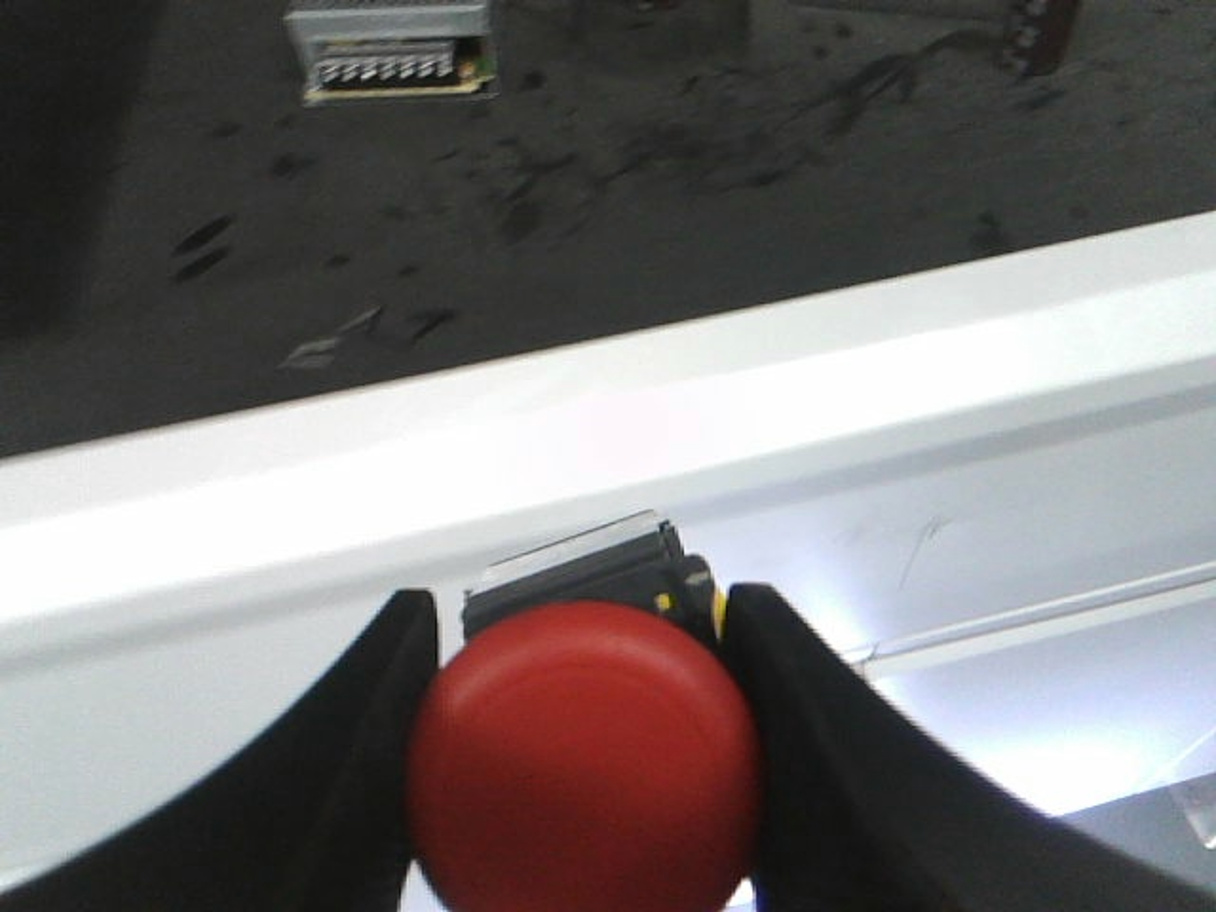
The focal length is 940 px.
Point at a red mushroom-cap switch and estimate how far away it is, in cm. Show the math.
Location: (584, 759)
Endpoints: (409, 757), (759, 757)
Size in pixels = 759 - 409 = 350 px
Real size ≈ 3.5 cm
Depth = focal length * real size / size in pixels = 940 * 3.5 / 350 = 9.4 cm
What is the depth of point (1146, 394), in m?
0.34
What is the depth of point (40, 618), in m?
0.29
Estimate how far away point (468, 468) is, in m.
0.30
